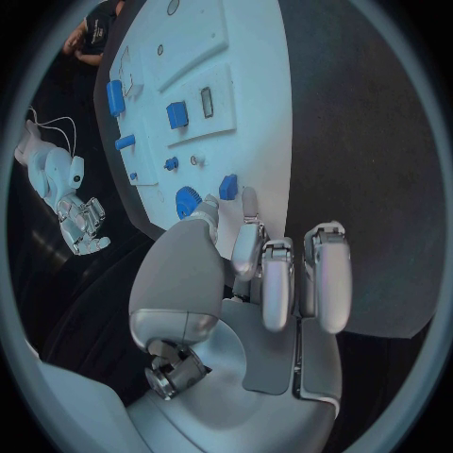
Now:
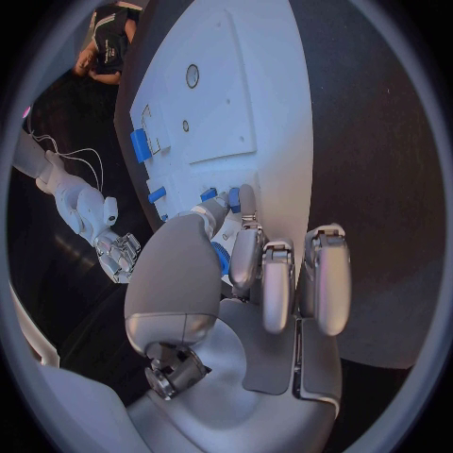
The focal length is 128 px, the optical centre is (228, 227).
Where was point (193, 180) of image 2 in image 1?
[163, 109]
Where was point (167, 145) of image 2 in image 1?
[140, 83]
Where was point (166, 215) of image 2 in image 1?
[135, 174]
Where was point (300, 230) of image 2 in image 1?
[287, 124]
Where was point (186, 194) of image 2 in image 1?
[155, 134]
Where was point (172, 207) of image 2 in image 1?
[140, 158]
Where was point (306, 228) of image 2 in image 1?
[294, 120]
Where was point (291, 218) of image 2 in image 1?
[274, 109]
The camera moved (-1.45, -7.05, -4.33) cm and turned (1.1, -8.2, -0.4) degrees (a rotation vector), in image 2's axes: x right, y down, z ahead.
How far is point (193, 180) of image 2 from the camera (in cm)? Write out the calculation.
Match in image 1: (163, 109)
Lens distortion: too large to triangulate
Estimated depth ~ 19.3 cm
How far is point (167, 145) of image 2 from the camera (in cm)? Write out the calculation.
Match in image 1: (140, 83)
Lens distortion: too large to triangulate
Estimated depth ~ 18.9 cm
